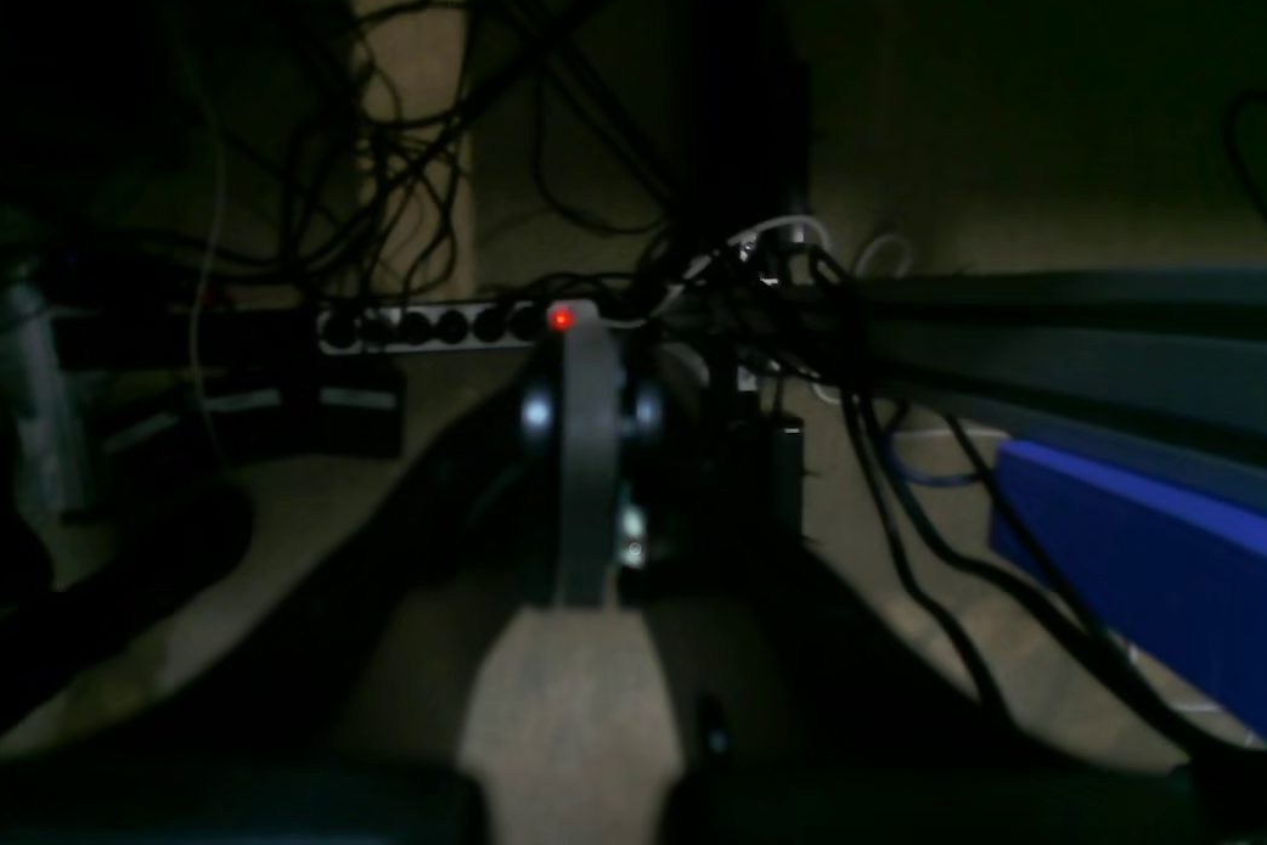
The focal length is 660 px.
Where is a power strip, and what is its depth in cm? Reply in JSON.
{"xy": [441, 326], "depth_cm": 70.2}
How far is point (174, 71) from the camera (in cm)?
74.8
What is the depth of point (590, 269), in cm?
77.9
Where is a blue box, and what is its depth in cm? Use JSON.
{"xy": [1159, 578], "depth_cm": 16.5}
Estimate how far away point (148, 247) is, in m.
0.79
